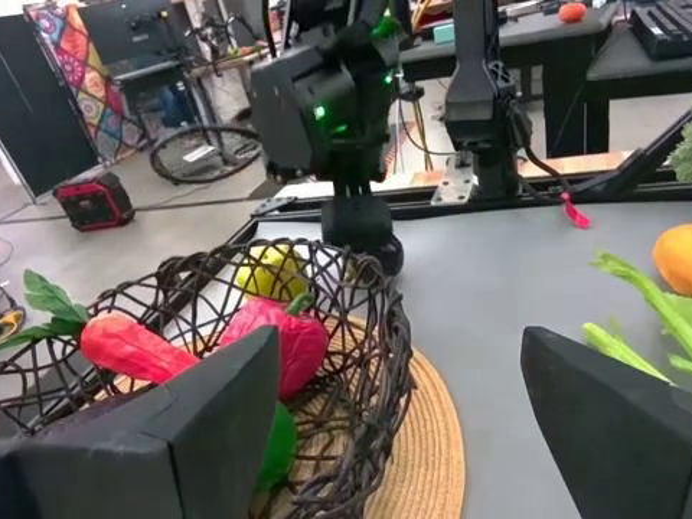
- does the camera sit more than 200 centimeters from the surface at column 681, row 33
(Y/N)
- N
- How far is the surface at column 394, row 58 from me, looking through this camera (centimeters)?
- Approximately 36.2 centimeters
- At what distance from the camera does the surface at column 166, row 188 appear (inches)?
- Approximately 156.1 inches
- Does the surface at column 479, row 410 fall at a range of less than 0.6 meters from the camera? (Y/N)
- Y
